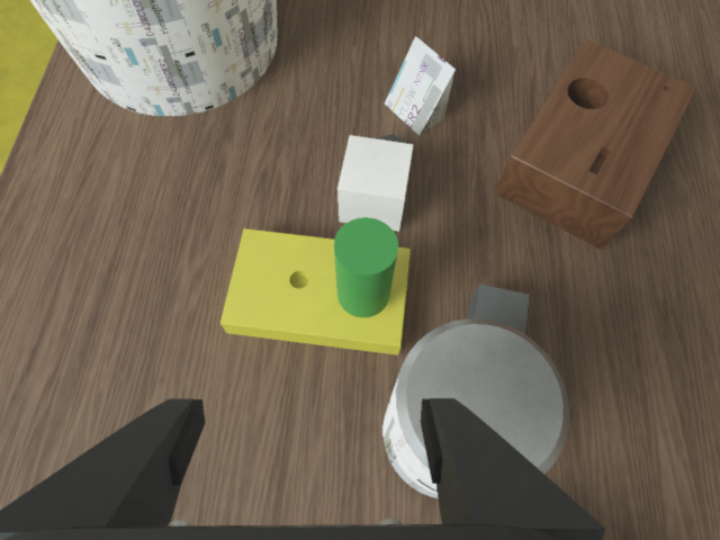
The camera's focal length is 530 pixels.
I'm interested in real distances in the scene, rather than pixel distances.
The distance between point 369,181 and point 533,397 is 178 mm.
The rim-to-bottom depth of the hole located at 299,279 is 8 mm.
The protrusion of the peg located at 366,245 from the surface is 67 mm.
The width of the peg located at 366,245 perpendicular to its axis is 34 mm.
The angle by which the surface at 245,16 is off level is 87 deg.
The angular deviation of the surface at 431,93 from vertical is 27 deg.
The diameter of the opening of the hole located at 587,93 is 29 mm.
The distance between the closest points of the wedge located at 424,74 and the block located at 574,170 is 65 mm.
